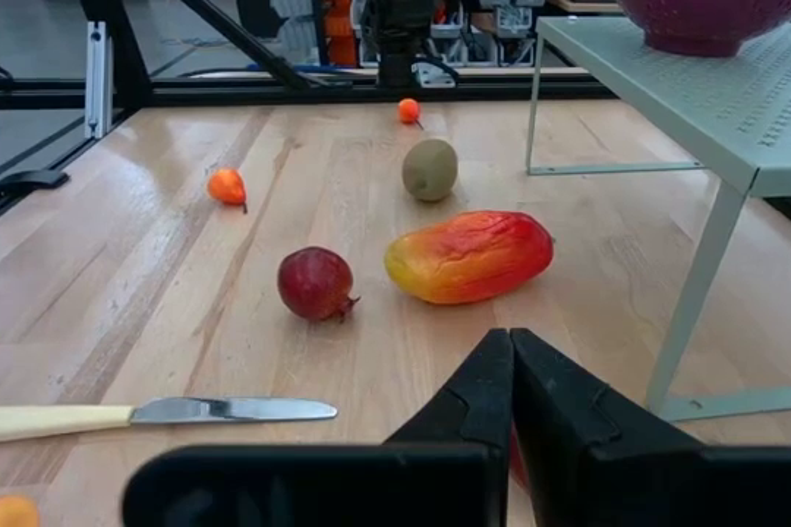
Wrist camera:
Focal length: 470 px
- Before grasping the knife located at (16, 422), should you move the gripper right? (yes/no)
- No.
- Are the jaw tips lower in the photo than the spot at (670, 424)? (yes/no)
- No.
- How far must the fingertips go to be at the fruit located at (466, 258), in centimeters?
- 21 cm.
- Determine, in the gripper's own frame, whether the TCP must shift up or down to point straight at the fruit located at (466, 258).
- Down.
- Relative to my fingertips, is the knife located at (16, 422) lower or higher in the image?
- Lower.
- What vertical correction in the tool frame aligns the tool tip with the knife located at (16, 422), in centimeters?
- 11 cm down.
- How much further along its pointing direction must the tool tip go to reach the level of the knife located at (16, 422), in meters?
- 0.10 m.
